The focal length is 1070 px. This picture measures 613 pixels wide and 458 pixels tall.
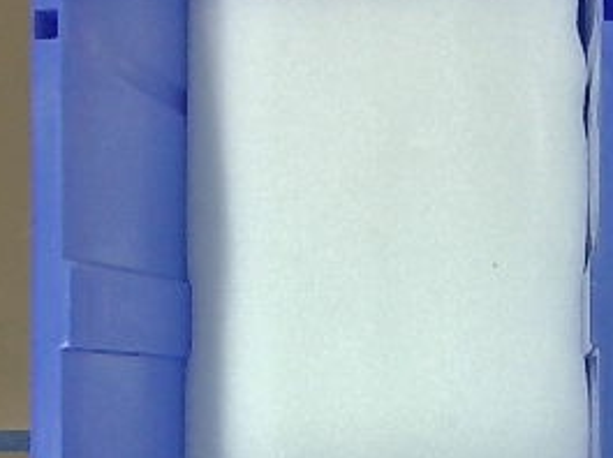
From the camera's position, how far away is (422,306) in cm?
44.7

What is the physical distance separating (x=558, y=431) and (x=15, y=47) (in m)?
0.311

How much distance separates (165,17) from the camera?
465 mm

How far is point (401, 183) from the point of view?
45.6cm

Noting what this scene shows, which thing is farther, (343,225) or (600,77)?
(343,225)

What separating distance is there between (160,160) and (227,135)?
0.115 feet

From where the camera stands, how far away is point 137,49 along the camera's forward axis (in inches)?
17.26

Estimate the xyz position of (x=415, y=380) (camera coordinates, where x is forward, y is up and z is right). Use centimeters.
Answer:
(44.2, -6.3, 4.5)

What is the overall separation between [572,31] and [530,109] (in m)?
0.037

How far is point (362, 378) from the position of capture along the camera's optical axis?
44.7 centimetres

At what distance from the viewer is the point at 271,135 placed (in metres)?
0.471

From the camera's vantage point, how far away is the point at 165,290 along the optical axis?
44.6cm

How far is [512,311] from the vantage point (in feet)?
1.435

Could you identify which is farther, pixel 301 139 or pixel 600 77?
pixel 301 139

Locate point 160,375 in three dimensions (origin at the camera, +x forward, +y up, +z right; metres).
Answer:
(0.441, -0.059, -0.058)

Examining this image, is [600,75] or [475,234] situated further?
[475,234]

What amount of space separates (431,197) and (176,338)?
0.121m

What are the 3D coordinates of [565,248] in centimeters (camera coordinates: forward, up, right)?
(43.5, -0.7, 10.6)

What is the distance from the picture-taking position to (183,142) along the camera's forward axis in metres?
0.478

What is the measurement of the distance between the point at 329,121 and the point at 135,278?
108 mm

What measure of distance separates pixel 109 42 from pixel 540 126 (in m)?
0.170
